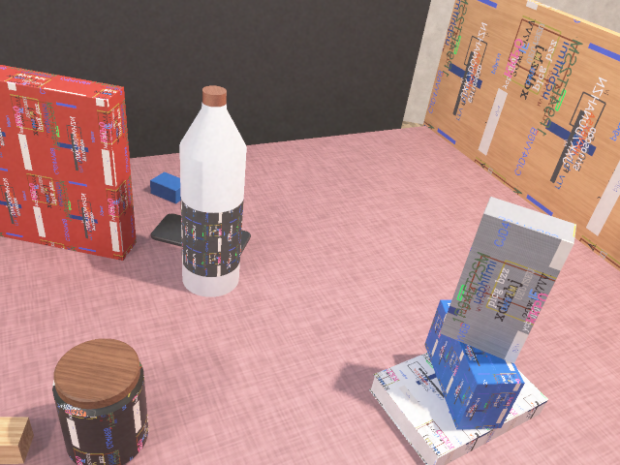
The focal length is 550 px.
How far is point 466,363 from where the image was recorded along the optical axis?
2.096 feet

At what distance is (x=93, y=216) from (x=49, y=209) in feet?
0.230

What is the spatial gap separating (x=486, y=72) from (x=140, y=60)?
0.752 metres

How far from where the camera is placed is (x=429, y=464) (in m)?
0.651

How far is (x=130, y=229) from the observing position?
885 millimetres

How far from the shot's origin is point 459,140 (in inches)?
53.12

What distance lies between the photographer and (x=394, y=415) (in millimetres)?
695

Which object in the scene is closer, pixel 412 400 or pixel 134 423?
pixel 134 423

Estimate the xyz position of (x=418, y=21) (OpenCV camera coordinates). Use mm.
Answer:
(277, -536, 1406)

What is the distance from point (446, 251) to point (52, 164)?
667mm

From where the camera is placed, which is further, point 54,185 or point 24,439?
point 54,185

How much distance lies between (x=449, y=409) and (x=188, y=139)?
473mm

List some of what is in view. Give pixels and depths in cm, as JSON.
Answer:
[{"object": "bottle", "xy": [211, 198], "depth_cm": 73.5}, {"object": "block", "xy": [166, 187], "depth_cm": 101.7}, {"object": "box", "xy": [472, 379], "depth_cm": 62.4}]

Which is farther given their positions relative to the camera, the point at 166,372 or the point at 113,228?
the point at 113,228

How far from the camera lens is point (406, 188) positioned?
1.177 m

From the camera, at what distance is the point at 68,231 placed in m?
0.864

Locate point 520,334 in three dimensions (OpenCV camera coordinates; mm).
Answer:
(235, 114, 617)

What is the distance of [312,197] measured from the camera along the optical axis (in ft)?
3.623
